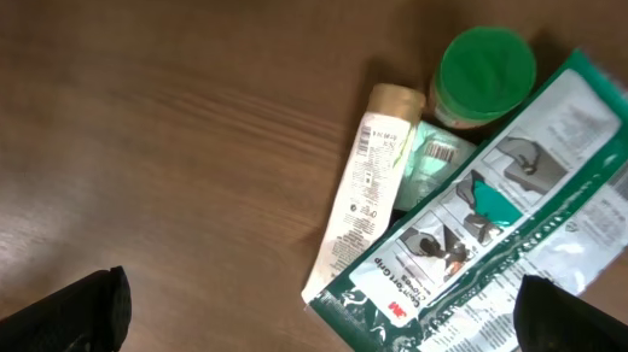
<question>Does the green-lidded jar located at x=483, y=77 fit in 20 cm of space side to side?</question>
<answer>Yes</answer>
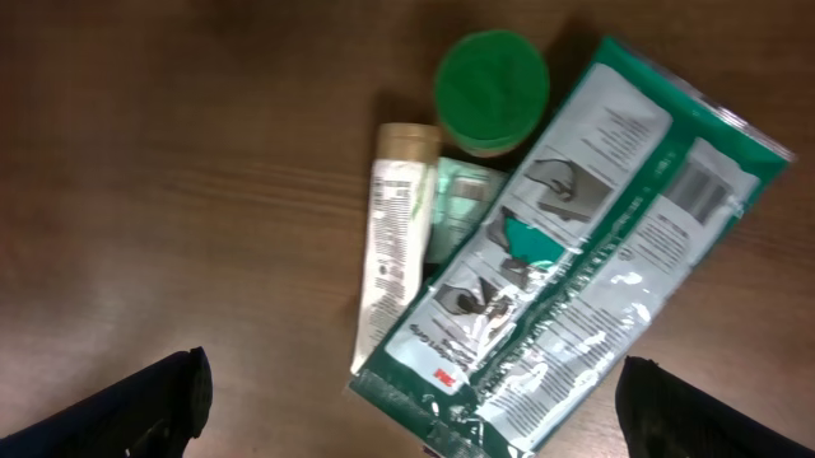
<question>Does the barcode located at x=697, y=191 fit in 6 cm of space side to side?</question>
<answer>Yes</answer>
